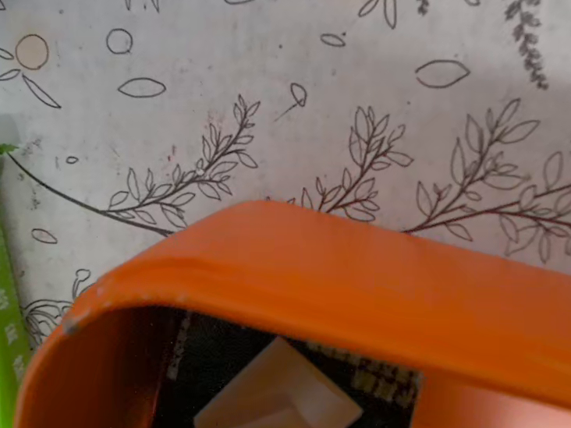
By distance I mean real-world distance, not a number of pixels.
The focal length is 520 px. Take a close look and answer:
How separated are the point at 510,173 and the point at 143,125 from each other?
82 mm

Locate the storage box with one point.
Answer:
(539,311)

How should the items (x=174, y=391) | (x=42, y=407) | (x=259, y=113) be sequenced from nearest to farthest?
(x=42, y=407) → (x=174, y=391) → (x=259, y=113)

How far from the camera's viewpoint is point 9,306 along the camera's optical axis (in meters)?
0.127

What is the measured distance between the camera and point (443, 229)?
11.4cm

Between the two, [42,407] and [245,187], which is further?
[245,187]

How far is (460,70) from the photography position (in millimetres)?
108

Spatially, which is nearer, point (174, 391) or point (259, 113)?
point (174, 391)

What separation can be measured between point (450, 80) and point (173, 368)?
76 mm

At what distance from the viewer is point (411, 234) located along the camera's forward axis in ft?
0.377

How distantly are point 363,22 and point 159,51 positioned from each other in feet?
0.151

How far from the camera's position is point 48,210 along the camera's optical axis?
0.129 metres

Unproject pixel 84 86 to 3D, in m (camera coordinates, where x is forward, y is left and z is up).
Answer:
(0.122, 0.047, 0.028)

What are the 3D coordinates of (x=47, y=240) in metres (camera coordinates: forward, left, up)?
(0.130, 0.059, -0.006)

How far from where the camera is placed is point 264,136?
11.7cm

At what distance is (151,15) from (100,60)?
0.016m

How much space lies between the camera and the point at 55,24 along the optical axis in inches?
4.73

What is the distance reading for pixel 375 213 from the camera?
115 millimetres
